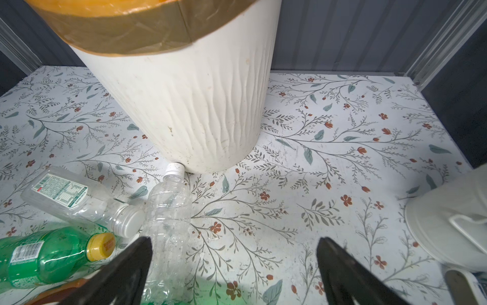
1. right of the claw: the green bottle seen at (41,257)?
No.
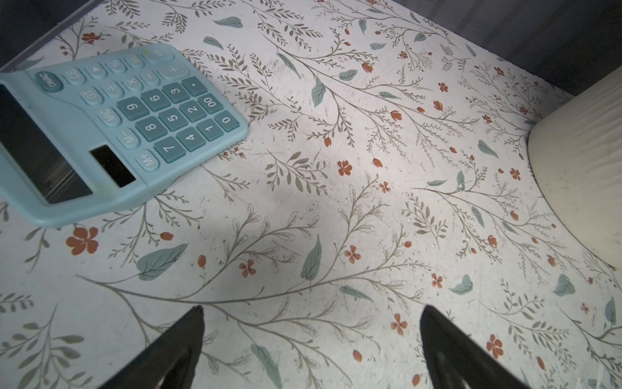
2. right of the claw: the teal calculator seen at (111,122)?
No.
